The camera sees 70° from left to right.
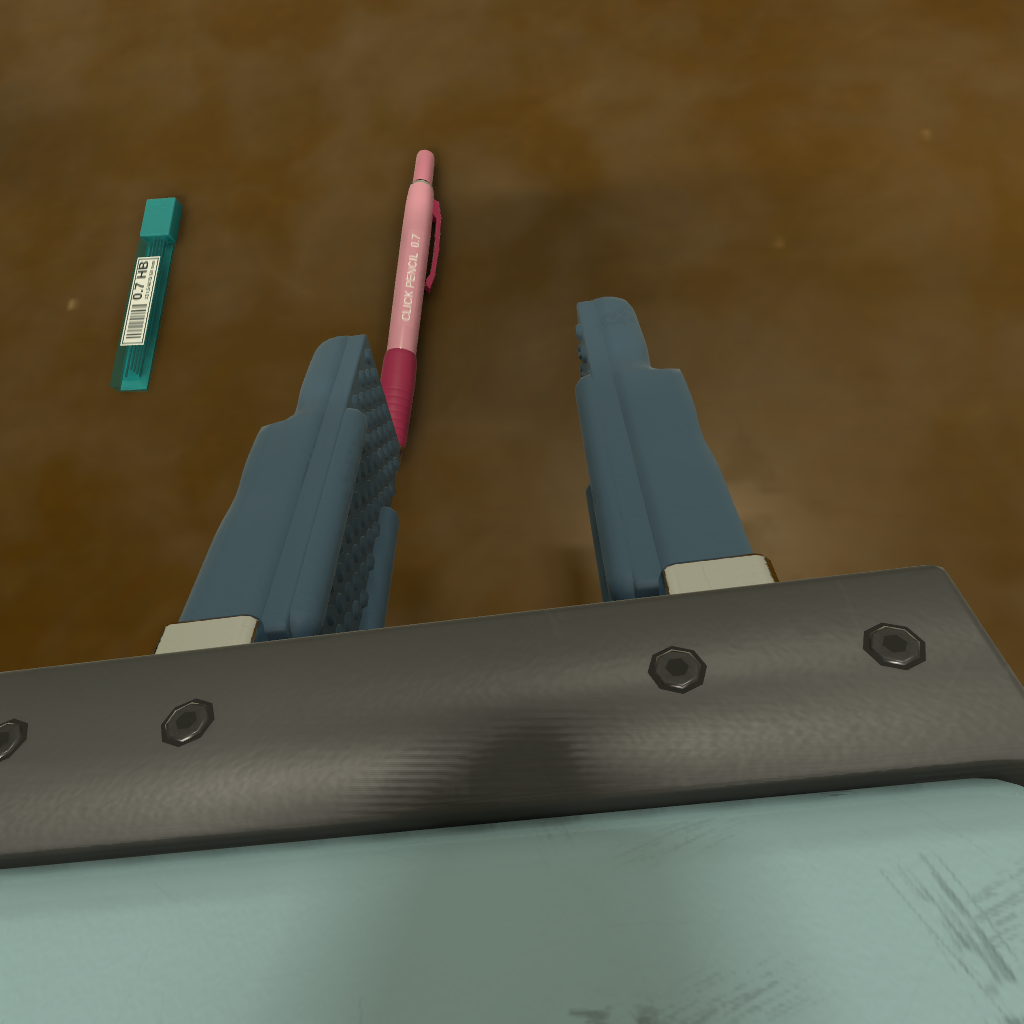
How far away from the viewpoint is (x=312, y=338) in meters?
0.278

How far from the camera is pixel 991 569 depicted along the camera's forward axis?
0.723 feet

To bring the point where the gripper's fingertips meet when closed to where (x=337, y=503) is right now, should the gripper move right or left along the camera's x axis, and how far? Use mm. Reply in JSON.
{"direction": "left", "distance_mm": 19}

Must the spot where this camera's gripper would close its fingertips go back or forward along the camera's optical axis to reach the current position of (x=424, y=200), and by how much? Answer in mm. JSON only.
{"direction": "forward", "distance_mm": 125}

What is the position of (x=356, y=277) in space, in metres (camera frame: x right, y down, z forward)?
(-0.060, -0.090, 0.283)

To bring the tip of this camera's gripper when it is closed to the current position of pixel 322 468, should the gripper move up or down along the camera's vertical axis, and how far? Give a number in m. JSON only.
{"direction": "down", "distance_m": 0.021}

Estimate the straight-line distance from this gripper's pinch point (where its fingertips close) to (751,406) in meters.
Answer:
0.128

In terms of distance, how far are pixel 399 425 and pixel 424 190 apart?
0.096m

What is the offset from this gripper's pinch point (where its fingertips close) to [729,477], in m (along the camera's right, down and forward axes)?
(0.077, 0.016, 0.089)

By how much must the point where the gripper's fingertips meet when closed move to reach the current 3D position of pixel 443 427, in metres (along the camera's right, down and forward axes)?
(-0.018, -0.003, 0.109)

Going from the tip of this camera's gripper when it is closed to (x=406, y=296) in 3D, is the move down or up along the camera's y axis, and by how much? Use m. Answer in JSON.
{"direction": "up", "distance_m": 0.050}

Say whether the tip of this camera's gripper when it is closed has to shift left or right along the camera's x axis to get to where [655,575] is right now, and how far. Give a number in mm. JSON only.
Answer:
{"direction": "right", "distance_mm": 23}

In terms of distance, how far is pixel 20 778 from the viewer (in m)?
0.063

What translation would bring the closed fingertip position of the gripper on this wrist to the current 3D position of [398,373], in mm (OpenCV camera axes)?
(-33, -21, 104)

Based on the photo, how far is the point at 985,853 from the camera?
0.154 ft

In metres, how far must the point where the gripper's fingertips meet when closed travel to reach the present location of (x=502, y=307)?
0.128

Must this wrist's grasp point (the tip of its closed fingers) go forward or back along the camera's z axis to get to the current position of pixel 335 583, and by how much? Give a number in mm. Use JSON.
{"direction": "back", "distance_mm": 47}

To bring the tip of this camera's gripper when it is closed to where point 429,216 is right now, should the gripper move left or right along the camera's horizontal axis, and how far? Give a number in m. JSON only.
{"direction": "left", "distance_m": 0.025}
